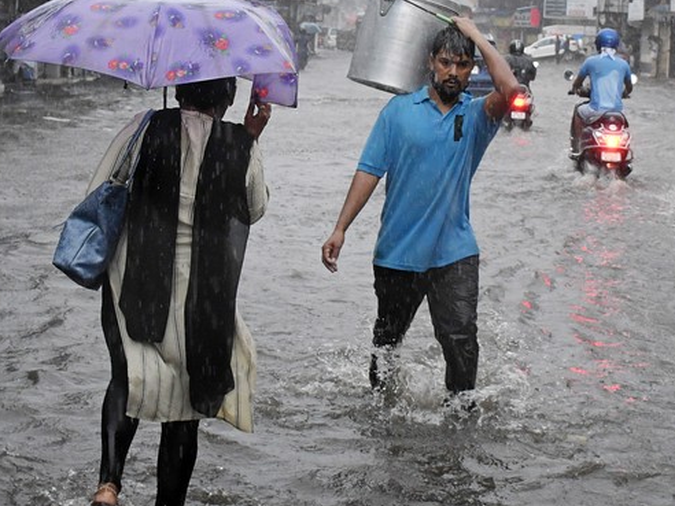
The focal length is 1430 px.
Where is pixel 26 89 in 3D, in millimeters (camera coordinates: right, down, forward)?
(-6438, -3390, 30000)

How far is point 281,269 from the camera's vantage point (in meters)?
9.75

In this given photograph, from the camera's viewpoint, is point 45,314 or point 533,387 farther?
point 45,314

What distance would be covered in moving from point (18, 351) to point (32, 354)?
92 millimetres

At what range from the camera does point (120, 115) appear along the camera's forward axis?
973 inches

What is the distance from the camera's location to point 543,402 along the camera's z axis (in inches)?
245

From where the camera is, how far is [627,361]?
7.07 metres

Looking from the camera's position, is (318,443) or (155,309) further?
(318,443)

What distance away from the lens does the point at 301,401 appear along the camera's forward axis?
246 inches

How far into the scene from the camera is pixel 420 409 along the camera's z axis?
601 centimetres

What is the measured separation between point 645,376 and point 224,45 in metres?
3.46

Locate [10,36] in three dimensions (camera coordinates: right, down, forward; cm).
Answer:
(-97, -65, 431)

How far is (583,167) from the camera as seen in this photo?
14.8m

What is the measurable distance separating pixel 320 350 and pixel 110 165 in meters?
3.28

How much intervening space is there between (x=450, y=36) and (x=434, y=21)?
2.19 feet

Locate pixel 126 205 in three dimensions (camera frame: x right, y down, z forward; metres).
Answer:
(-0.60, -0.14, 4.11)

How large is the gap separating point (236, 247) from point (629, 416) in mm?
2497

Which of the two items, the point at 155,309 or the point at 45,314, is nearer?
the point at 155,309

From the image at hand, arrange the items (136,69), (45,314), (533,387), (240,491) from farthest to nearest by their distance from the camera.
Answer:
(45,314), (533,387), (240,491), (136,69)

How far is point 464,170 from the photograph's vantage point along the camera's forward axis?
542 centimetres

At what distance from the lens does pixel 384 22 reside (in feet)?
19.7

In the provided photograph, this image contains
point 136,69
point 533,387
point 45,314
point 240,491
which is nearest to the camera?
point 136,69

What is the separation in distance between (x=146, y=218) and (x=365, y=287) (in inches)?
202
